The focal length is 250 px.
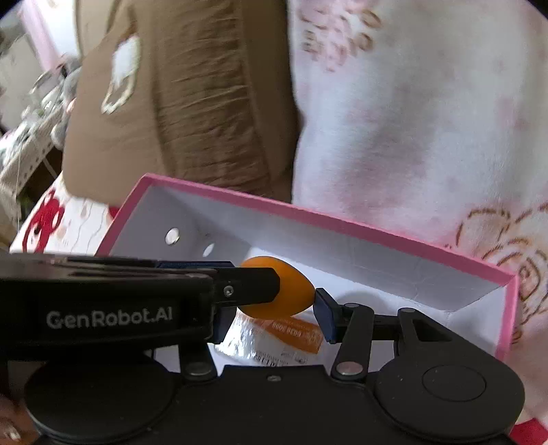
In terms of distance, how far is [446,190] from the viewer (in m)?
0.106

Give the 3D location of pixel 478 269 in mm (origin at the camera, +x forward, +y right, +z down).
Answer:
(93, 99, 15)

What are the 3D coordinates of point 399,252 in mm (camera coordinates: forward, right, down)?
(121, 66, 8)

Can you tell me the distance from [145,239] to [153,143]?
0.303 ft

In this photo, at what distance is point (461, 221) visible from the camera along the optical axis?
0.108 metres

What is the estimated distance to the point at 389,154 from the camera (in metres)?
0.117

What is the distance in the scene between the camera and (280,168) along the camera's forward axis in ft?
0.694

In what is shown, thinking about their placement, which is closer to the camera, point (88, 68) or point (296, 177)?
point (296, 177)

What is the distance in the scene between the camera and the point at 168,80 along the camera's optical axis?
16.6cm

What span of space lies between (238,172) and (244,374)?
0.174 m

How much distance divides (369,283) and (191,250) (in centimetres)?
19.0

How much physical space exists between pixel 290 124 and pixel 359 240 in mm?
116

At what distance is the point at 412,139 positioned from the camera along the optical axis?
103 millimetres

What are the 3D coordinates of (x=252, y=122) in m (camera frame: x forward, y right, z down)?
(0.182, -0.016, -0.089)

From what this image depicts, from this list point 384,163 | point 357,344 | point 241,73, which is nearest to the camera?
point 357,344

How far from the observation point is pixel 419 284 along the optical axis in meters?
0.146

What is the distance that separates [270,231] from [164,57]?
16.9 centimetres

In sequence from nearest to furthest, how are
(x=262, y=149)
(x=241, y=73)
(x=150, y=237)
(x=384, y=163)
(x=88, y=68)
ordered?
(x=384, y=163), (x=241, y=73), (x=262, y=149), (x=150, y=237), (x=88, y=68)

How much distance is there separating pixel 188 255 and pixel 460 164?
0.869ft

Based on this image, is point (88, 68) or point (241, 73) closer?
point (241, 73)

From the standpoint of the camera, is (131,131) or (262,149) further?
(131,131)

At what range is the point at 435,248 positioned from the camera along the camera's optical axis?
101 millimetres

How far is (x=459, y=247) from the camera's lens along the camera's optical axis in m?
0.115
